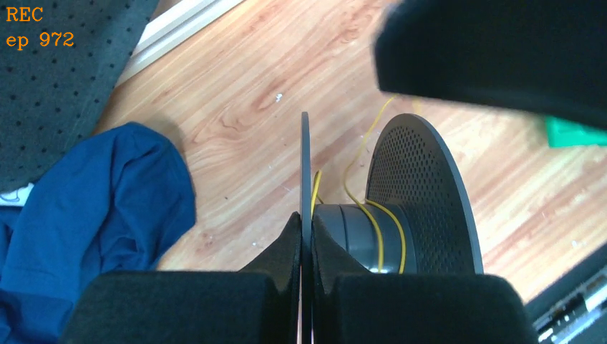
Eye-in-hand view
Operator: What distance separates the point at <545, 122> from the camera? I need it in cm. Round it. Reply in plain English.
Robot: Judging by eye, the point at <545, 122> is 34cm from the camera.
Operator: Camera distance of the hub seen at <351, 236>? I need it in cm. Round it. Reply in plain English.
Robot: The estimated depth of the hub seen at <351, 236> from the camera is 16cm.
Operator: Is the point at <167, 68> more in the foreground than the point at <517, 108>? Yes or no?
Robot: No.
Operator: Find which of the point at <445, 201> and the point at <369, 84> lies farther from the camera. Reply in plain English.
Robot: When the point at <445, 201> and the point at <369, 84> are compared by camera distance, the farther is the point at <369, 84>.
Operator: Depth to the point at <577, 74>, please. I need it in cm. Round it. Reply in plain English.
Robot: The camera sees the point at <577, 74> at a depth of 4cm.
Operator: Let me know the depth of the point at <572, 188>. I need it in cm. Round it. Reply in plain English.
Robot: The point at <572, 188> is at a depth of 34cm.
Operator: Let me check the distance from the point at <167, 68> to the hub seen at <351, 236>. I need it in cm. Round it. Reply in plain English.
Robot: A straight line from the point at <167, 68> to the hub seen at <351, 236> would be 32cm long.
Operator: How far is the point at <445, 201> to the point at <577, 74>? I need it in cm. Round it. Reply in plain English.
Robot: From the point at <445, 201> to the point at <577, 74> it is 11cm.
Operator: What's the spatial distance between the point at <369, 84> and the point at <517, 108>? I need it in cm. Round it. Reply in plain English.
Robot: A string stretched from the point at <369, 84> to the point at <517, 108> would measure 33cm.
